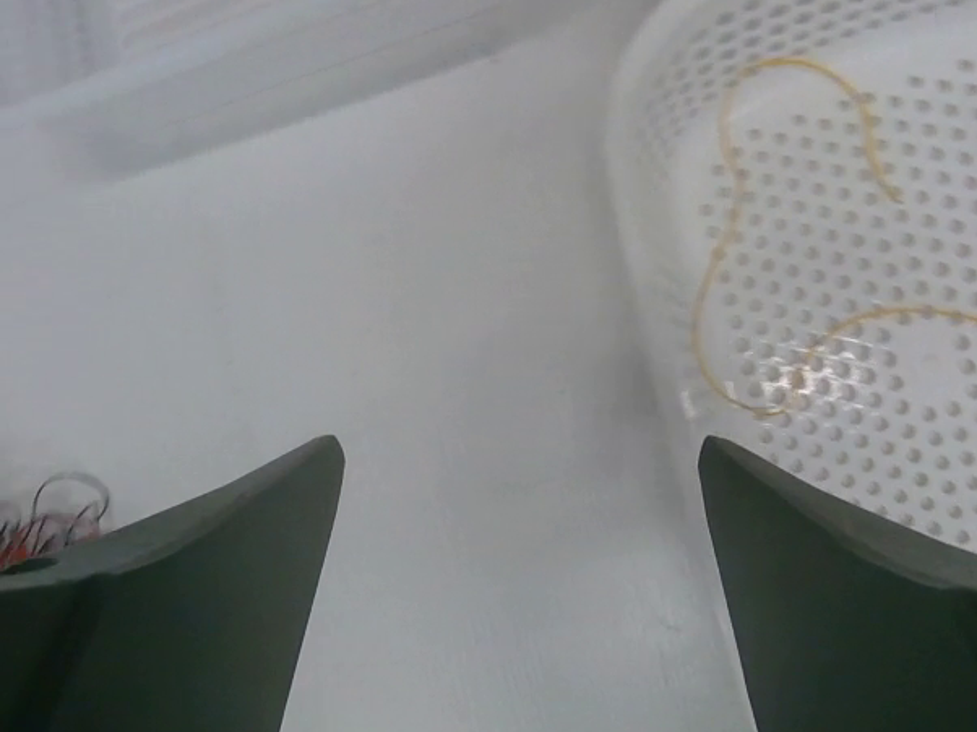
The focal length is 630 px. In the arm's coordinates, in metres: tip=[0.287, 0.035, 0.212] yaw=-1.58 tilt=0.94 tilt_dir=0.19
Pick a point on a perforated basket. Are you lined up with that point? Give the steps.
Perforated basket: pixel (911, 421)
Spot straight below the gripper: (616, 420)
Gap right in the image ≈ 0.145 m
Gap up in the image ≈ 0.001 m
Image right, in the arm's axes = (cos(yaw), sin(yaw)) = (cos(-1.58), sin(-1.58)) = (-0.009, -1.000)
Image up, in the arm's axes = (-sin(yaw), cos(yaw)) = (1.000, -0.009)
Move = gap right * image right + gap up * image up = 0.145 * (-0.009, -1.000) + 0.001 * (1.000, -0.009) = (0.000, -0.145) m
Target = tip + move = (0.287, 0.035) + (0.000, -0.145) = (0.287, -0.110) m
Distance to move = sqrt(0.000^2 + (-0.145)^2) = 0.145 m
Lined up (within 0.02 m)? 0.145 >= 0.02, so no
